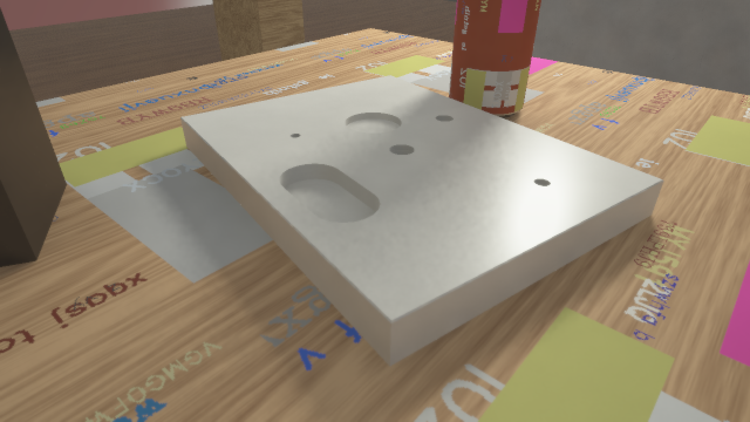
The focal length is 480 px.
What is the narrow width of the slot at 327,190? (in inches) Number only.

1.1

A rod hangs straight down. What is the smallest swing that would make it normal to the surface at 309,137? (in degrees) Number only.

0

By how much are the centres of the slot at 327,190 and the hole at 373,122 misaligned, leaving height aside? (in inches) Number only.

3.2

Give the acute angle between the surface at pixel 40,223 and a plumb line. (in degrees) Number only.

0

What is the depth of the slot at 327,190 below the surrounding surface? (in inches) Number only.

0.3

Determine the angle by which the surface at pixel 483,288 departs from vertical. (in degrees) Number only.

0

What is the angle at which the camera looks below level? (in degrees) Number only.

31

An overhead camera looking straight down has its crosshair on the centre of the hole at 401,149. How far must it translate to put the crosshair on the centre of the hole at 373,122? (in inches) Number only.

1.6

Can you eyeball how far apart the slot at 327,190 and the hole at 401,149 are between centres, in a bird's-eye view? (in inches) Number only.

2.1

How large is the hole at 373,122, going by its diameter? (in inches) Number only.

1.3

